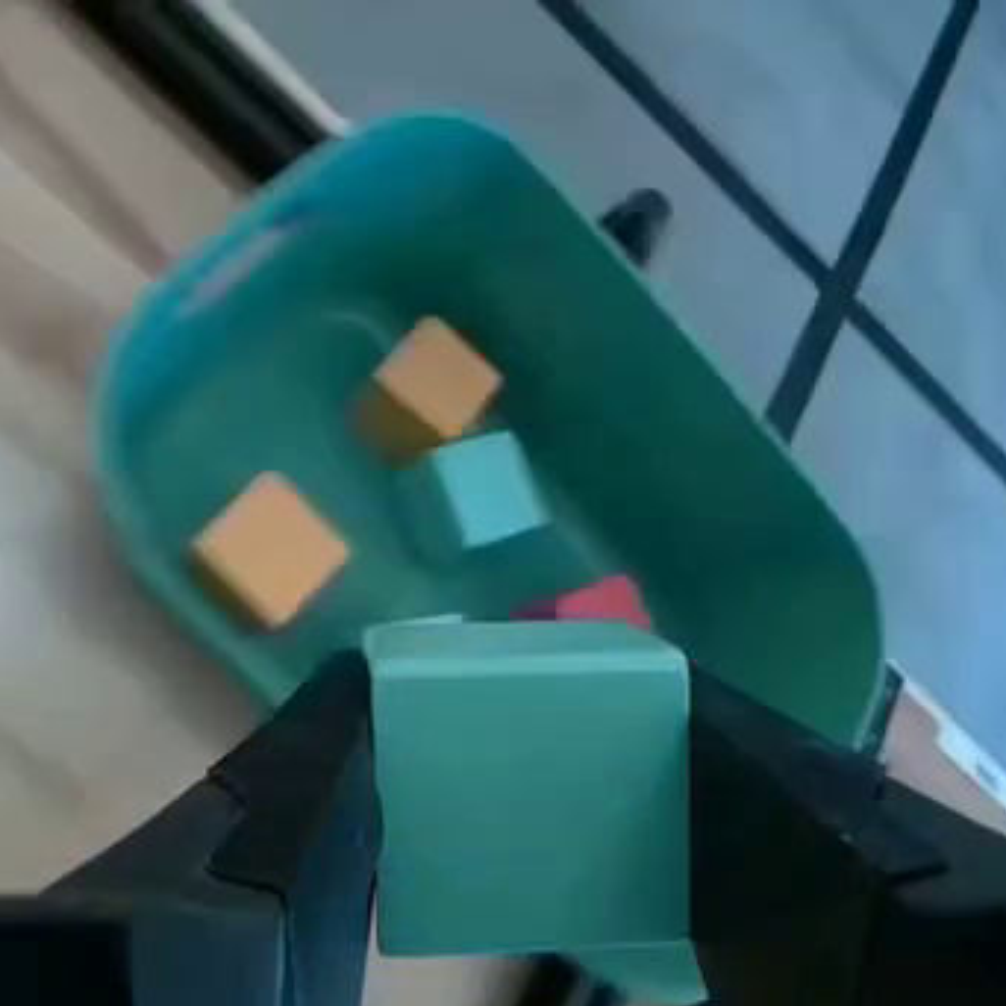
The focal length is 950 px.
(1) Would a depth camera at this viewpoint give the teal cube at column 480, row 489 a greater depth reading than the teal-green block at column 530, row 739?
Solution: Yes
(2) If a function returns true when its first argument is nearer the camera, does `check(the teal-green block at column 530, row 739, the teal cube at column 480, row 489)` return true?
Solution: Yes
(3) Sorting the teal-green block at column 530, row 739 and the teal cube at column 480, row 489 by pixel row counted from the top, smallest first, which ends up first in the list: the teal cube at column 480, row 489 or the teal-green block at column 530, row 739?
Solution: The teal cube
